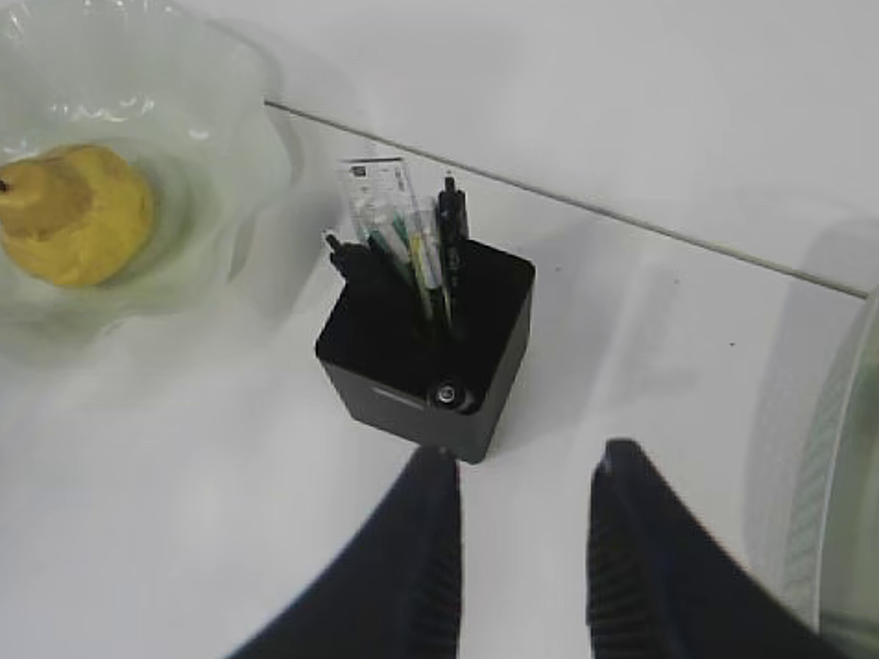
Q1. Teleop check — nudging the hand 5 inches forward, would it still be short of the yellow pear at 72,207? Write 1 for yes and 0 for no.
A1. 1

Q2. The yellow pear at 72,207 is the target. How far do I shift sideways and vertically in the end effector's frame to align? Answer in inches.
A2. left 8.3; down 3.1

